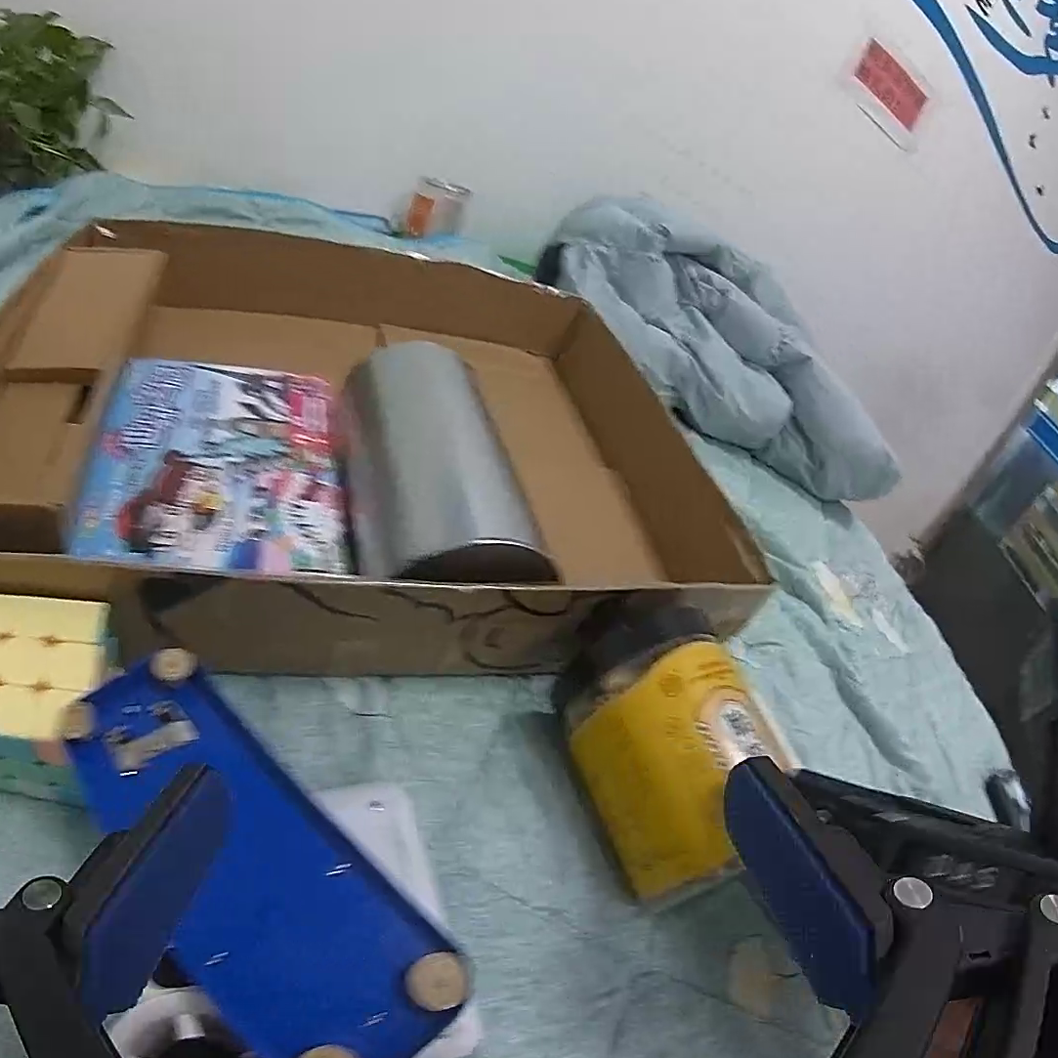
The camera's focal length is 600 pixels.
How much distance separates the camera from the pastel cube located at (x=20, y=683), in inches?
The pastel cube located at (x=20, y=683) sits about 6.0 in away.
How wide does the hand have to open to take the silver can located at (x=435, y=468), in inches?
My estimate is 3.1 in.
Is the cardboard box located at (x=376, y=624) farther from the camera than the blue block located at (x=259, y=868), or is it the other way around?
The more distant is the cardboard box.
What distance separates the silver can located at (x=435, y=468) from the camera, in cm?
It's roughly 25.5 cm from the lens.
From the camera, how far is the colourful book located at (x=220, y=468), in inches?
10.7 in.
